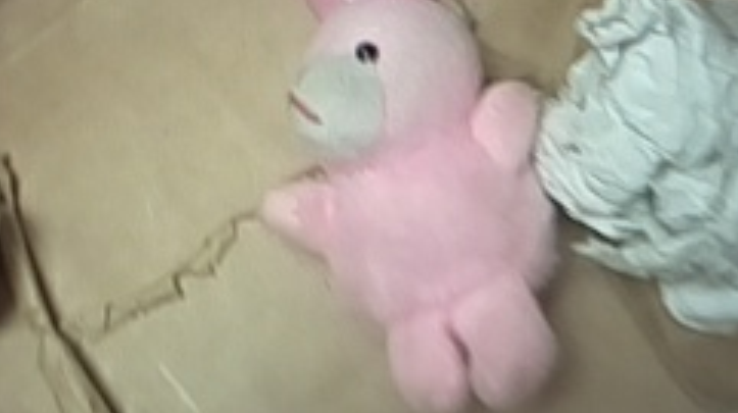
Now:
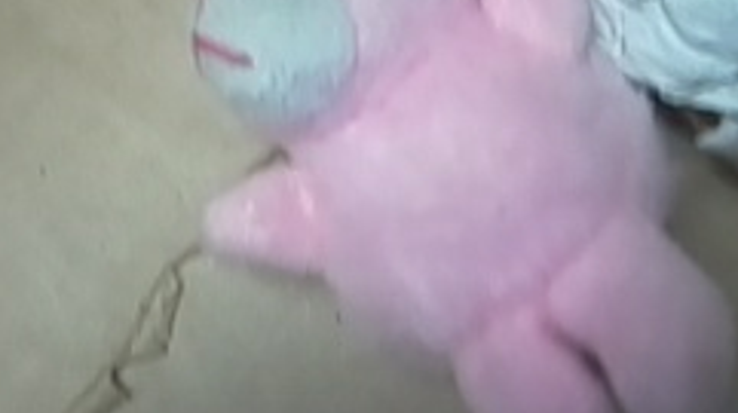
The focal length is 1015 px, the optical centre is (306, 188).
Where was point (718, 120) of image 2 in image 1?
[592, 237]
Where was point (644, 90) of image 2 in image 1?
[554, 204]
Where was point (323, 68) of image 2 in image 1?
[359, 137]
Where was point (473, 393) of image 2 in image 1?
[392, 352]
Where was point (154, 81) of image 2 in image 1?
[255, 96]
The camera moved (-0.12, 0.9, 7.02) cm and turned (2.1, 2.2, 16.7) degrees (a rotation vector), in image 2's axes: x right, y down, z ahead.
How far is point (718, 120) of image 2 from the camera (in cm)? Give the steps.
In image 1: (592, 237)
Lens distortion: small
Without the rotation = (592, 237) rotated by (-2.1, -2.2, -16.7) degrees = (558, 195)
Disparity in x = 558 - 718 = -160 px
Pixels from centre = 558 - 306 = 252 px
Depth = (focal length × move right - pixels from centre × move ahead) / disparity = (1015 × (-0.12) - 252 × 7.02) / (-160) = (-121.8 - 1769.04) / (-160) = -1890.84 / (-160) = 11.8 cm
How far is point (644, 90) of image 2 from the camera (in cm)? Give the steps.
In image 1: (554, 204)
Lens distortion: small
Without the rotation = (554, 204) rotated by (-2.1, -2.2, -16.7) degrees = (513, 175)
Disparity in x = 513 - 644 = -131 px
Pixels from centre = 513 - 306 = 207 px
Depth = (focal length × move right - pixels from centre × move ahead) / disparity = (1015 × (-0.12) - 207 × 7.02) / (-131) = (-121.8 - 1453.14) / (-131) = -1574.94 / (-131) = 12.0 cm
